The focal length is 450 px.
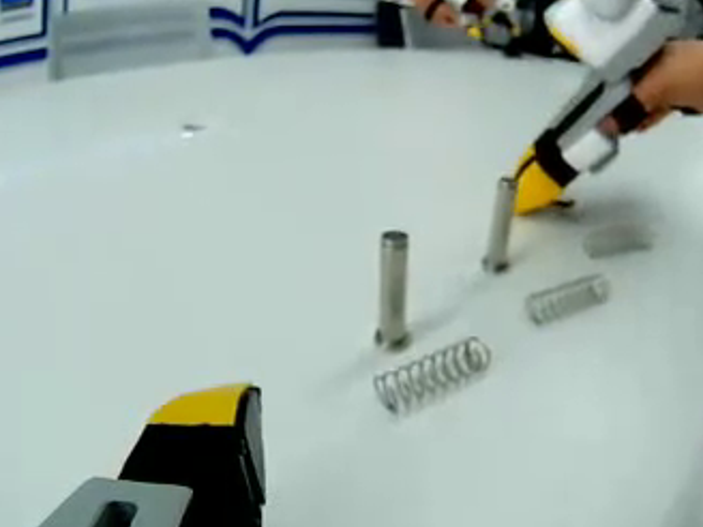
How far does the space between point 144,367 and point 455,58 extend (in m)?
1.254

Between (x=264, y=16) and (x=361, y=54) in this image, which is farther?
(x=264, y=16)

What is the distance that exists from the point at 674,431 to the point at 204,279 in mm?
252

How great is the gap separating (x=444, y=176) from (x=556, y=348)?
23.0 centimetres

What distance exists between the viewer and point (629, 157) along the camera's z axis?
0.474 metres

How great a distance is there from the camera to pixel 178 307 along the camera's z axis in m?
0.236

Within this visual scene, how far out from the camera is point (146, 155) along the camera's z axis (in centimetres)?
42.8

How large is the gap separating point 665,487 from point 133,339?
24.3 cm

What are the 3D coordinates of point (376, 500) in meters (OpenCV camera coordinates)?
(0.003, 0.085, 0.147)

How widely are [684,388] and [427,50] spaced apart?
142.7 cm

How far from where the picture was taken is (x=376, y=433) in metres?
0.173

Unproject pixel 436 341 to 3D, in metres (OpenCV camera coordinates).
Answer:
(0.040, 0.039, 0.218)

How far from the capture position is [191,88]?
706 mm

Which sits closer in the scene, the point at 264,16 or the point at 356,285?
the point at 356,285

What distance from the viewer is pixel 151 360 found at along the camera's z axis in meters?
0.201

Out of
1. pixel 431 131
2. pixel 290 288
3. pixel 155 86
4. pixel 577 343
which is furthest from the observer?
pixel 155 86

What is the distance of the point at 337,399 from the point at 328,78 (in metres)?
0.749

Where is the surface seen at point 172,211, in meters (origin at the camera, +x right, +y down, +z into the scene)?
(-0.138, -0.033, 0.327)

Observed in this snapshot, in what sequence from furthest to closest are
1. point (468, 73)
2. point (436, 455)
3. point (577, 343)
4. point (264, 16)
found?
point (264, 16), point (468, 73), point (577, 343), point (436, 455)

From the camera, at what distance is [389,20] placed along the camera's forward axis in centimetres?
146.1

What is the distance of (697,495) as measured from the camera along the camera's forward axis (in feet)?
0.404

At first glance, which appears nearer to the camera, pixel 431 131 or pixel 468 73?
pixel 431 131

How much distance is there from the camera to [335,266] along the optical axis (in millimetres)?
275
